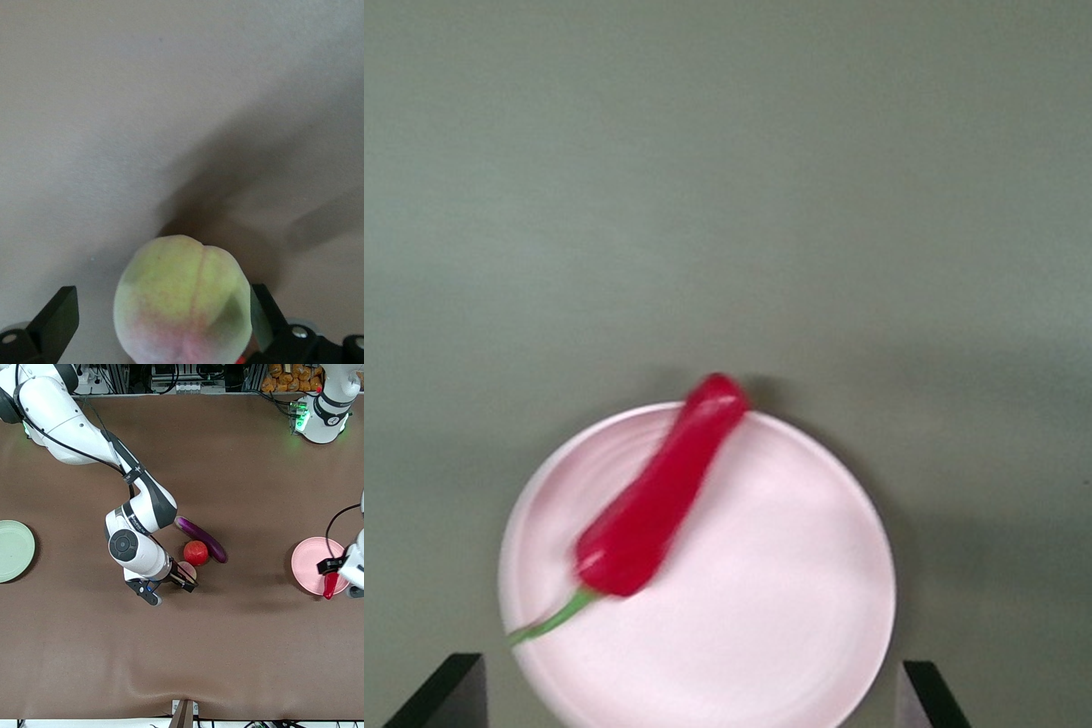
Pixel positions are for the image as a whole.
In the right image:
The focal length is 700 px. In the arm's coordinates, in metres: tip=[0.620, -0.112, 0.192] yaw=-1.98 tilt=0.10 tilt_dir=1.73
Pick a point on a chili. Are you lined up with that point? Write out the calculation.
Chili: pixel (662, 492)
Spot straight below the gripper: (751, 504)
Offset right in the image ≈ -0.038 m
Offset up in the image ≈ 0.014 m
Image right, in the arm's axes = (cos(yaw), sin(yaw)) = (cos(-1.98), sin(-1.98)) = (-0.398, -0.917)
Image up, in the arm's axes = (-sin(yaw), cos(yaw)) = (0.917, -0.398)
Move = offset right × image right + offset up × image up = -0.038 × (-0.398, -0.917) + 0.014 × (0.917, -0.398) = (0.028, 0.029) m
New position = tip + move = (0.620, -0.112) + (0.028, 0.029) = (0.648, -0.083) m
Distance to move = √(0.028² + 0.029²) = 0.040 m
Lined up (within 0.02 m)? 0.040 ≥ 0.02, so no
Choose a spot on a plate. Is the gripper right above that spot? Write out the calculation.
Plate: pixel (766, 662)
Spot straight below the gripper: (751, 504)
Offset right in the image ≈ 0.007 m
Offset up in the image ≈ -0.086 m
Image right, in the arm's axes = (cos(yaw), sin(yaw)) = (cos(-1.98), sin(-1.98)) = (-0.398, -0.917)
Image up, in the arm's axes = (-sin(yaw), cos(yaw)) = (0.917, -0.398)
Move = offset right × image right + offset up × image up = 0.007 × (-0.398, -0.917) + (-0.086) × (0.917, -0.398) = (-0.082, 0.028) m
New position = tip + move = (0.620, -0.112) + (-0.082, 0.028) = (0.538, -0.084) m
Distance to move = √((-0.082)² + 0.028²) = 0.087 m
Lined up (within 0.02 m)? 0.087 ≥ 0.02, so no
